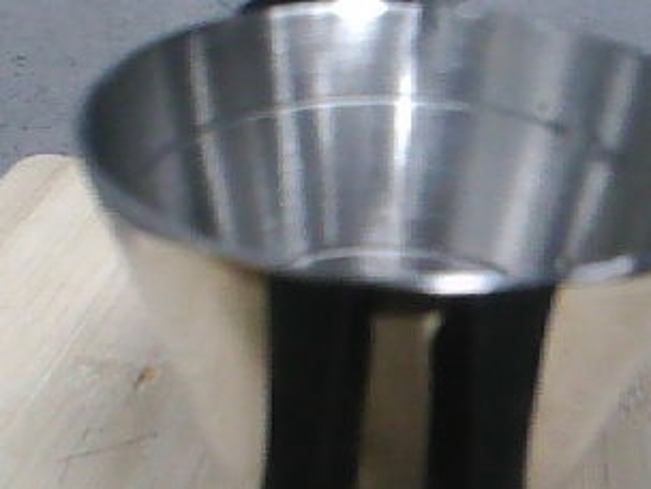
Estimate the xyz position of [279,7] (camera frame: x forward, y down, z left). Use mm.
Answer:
(93, -21, 4)

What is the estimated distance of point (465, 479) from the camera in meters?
0.07

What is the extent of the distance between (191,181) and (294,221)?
1.2 cm

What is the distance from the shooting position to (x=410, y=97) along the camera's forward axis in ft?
0.32

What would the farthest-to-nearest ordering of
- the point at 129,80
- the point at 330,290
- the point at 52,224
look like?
the point at 52,224 > the point at 129,80 > the point at 330,290

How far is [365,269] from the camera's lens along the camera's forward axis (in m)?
0.10

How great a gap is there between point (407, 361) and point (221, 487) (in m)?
0.16

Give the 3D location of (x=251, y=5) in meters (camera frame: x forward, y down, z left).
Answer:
(0.102, -0.023, 0.007)

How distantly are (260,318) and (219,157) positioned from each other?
0.03 meters

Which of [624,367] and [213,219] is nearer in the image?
[624,367]

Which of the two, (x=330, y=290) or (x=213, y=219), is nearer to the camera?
(x=330, y=290)

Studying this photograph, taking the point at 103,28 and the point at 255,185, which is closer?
the point at 255,185

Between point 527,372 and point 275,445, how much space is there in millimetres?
18

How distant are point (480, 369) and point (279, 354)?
0.01 metres

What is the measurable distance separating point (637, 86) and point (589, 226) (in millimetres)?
12

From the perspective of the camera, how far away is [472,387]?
0.06 metres

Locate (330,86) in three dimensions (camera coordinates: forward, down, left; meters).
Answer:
(0.096, -0.014, -0.001)

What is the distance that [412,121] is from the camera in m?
0.10

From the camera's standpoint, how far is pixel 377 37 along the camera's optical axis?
0.10 m

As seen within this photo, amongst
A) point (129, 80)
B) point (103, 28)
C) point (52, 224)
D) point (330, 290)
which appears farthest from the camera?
point (103, 28)

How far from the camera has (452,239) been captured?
0.323 feet

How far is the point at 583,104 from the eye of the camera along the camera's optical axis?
8.9cm

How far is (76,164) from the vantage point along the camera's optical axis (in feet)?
1.10
